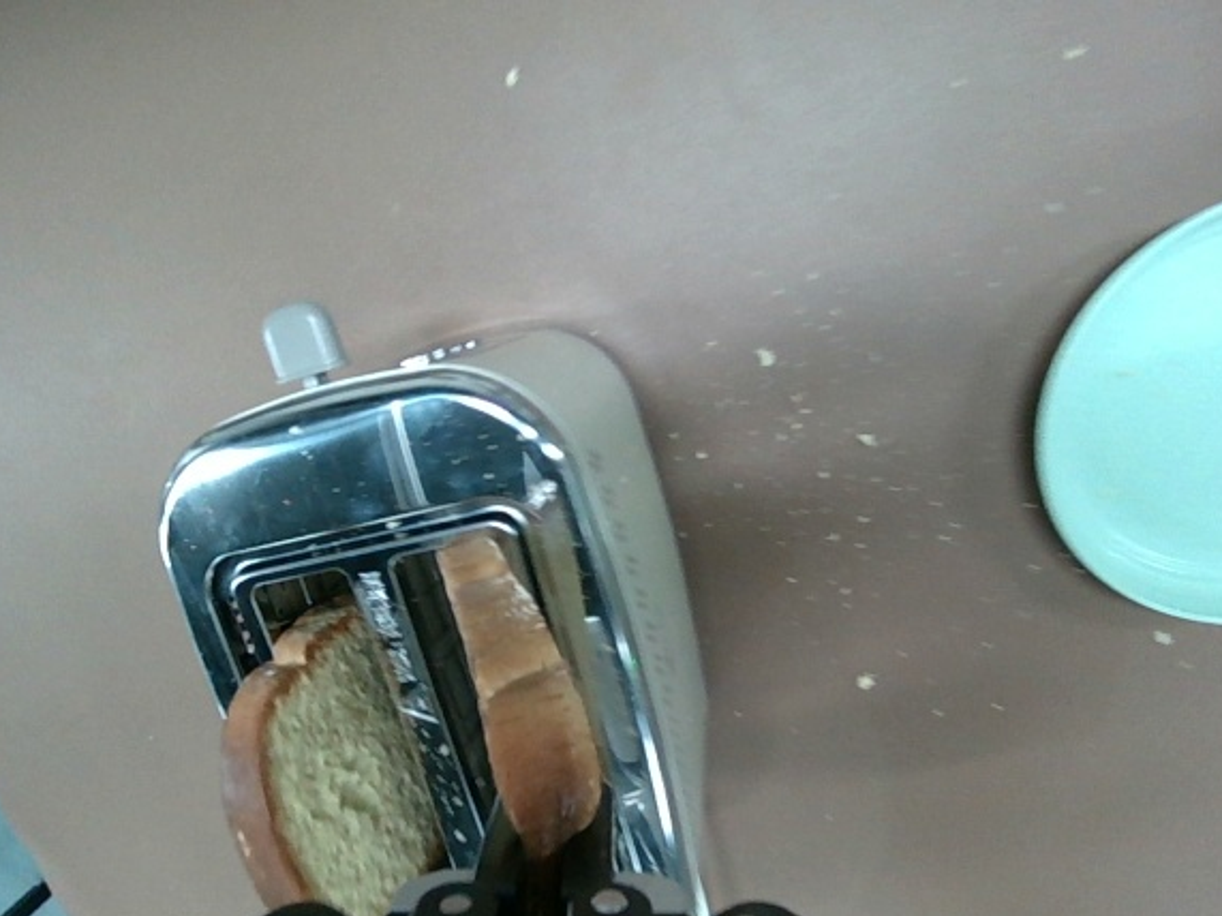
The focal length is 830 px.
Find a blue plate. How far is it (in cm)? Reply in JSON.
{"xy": [1161, 405], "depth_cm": 38.2}
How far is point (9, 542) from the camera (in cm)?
48.8
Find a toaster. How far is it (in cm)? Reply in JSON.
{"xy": [319, 497], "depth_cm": 25.8}
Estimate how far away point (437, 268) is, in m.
0.409
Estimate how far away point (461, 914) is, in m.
0.115
